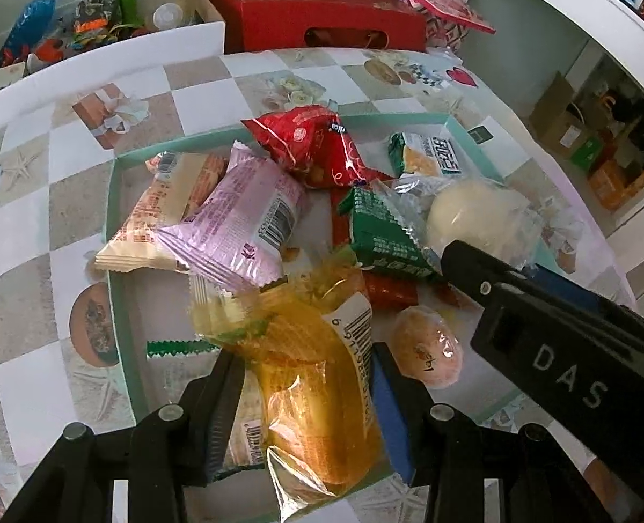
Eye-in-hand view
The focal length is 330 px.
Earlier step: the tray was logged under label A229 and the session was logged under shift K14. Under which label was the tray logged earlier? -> label A229
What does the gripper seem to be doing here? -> It seems to be picking up or placing a wrapped snack at a tray.
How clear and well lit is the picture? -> The picture is bright and mostly sharp, with some glare on the shiny wrappers.
Quick one: depth of the checkered cloth near (25, 231), in cm? -> 17.1 cm
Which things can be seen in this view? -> wrapped snacks, a tray, a patterned tablecloth, boxes, a black gripper
